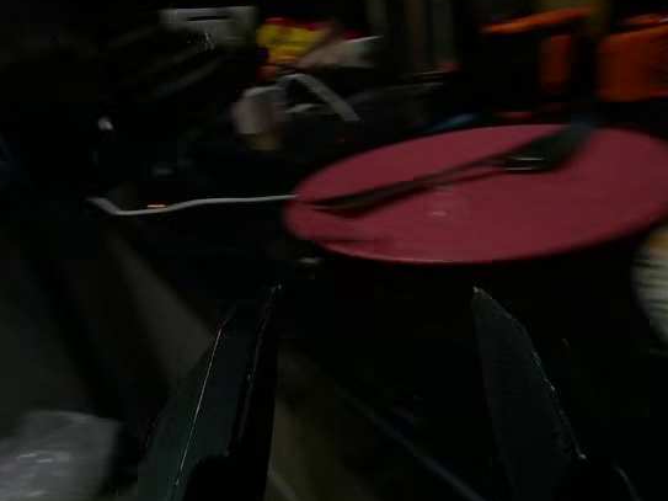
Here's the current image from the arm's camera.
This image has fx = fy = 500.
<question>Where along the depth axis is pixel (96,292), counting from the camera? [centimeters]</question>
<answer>~84.8 cm</answer>
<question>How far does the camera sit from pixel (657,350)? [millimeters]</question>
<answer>~146 mm</answer>
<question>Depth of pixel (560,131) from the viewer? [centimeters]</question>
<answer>~30.8 cm</answer>
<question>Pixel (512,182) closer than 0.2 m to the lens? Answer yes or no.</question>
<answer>No</answer>
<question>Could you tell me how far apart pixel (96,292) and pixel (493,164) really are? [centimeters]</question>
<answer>~75.6 cm</answer>
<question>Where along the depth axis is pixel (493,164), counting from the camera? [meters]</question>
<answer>~0.301 m</answer>
